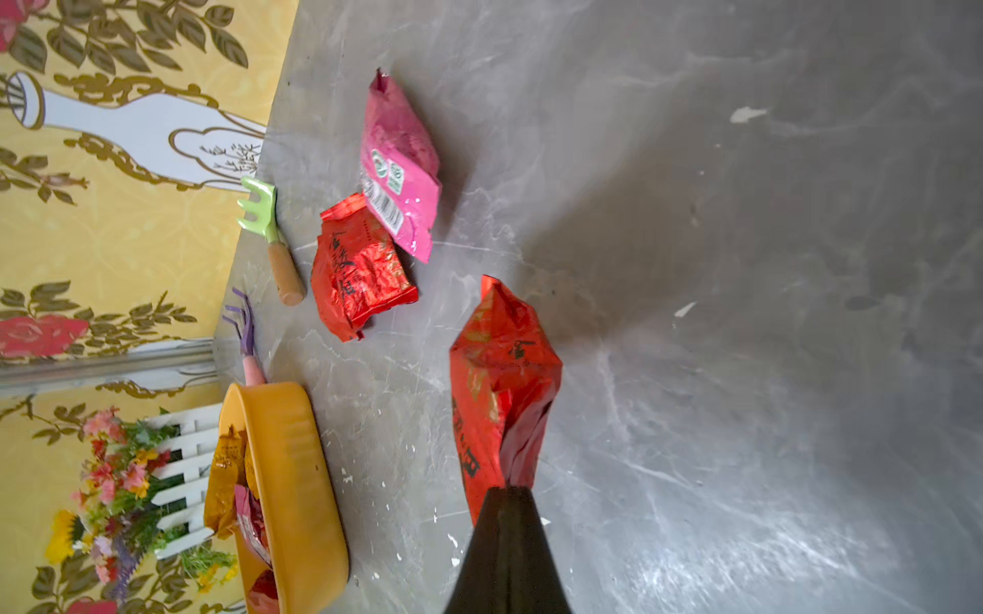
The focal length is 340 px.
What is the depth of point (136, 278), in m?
0.596
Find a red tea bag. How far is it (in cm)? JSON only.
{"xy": [360, 284], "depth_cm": 24.8}
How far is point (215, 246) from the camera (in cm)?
61.7
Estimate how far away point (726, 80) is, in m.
0.126
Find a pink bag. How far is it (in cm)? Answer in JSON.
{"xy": [401, 162], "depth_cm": 18.5}
